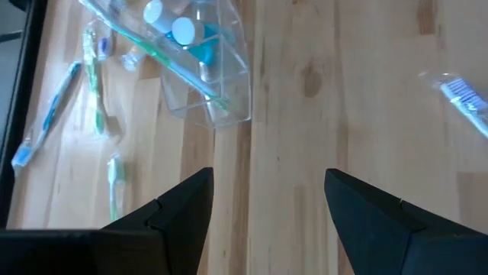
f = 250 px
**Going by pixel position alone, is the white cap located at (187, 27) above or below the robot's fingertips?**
above

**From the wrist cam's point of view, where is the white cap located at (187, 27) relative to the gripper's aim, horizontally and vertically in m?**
left: 0.062, up: 0.074

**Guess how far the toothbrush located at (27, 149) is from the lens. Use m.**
0.384

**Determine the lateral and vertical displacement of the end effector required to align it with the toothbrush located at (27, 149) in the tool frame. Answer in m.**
left: 0.354, down: 0.090

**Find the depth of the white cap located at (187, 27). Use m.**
0.216

